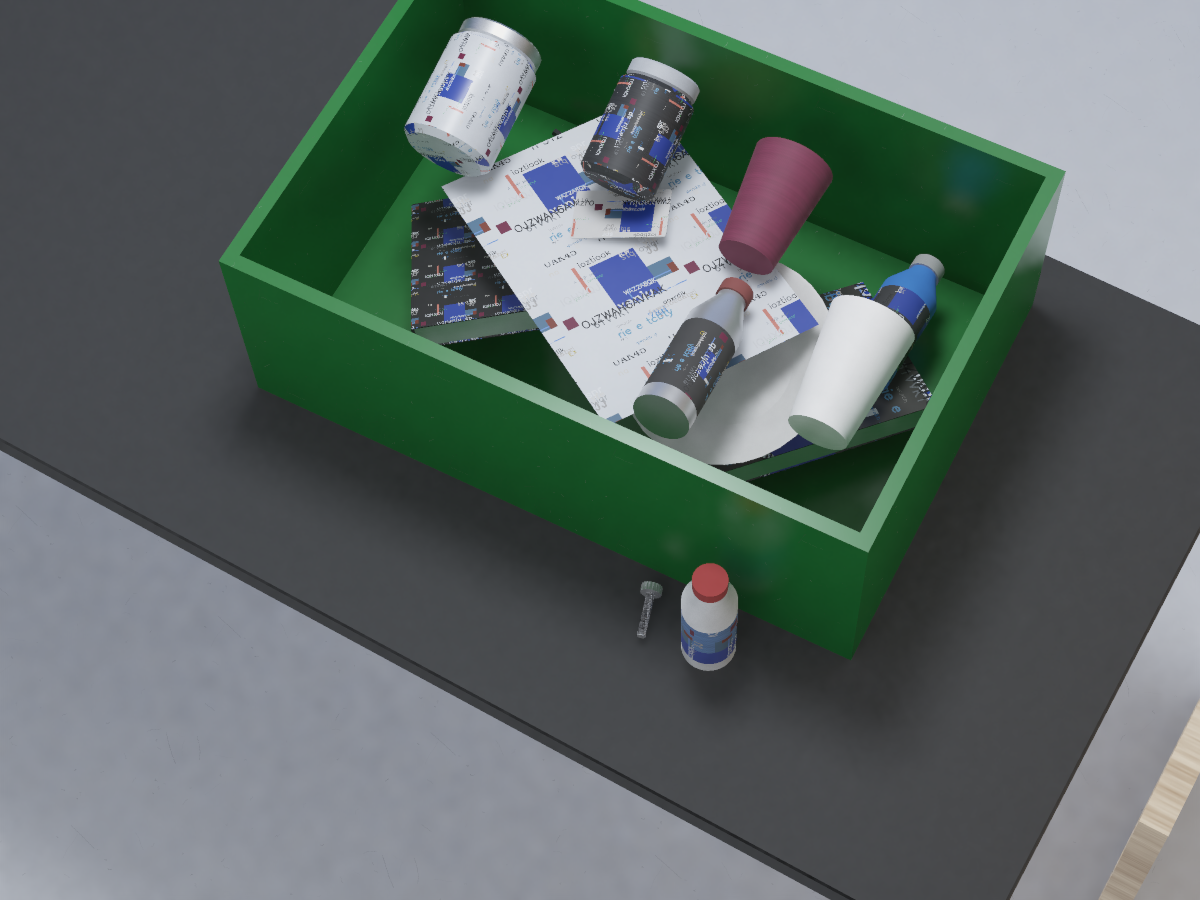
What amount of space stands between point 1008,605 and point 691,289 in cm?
39.0

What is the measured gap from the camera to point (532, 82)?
218.7 centimetres

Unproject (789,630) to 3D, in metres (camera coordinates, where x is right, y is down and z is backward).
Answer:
(0.165, 0.157, -2.138)

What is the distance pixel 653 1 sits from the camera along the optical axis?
10.916 ft

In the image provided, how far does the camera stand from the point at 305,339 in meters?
2.12

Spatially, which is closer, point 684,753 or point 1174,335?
point 684,753

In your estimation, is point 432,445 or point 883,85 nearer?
point 432,445

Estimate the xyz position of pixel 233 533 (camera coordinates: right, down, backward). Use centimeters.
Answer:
(-32.7, 7.5, -220.0)

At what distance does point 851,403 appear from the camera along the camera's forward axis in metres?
2.03

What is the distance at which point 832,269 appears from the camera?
2.31 metres

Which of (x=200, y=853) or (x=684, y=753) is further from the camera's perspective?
(x=200, y=853)

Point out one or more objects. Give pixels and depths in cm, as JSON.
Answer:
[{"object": "jar", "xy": [473, 97], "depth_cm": 214.4}]

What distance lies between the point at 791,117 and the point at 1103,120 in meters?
1.14

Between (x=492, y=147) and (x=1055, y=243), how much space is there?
1.18 meters

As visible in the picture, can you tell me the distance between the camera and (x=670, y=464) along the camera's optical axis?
1.97 metres

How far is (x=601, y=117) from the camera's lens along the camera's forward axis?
224.0 cm

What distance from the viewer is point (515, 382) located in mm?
2011

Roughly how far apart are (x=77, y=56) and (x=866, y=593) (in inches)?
38.98
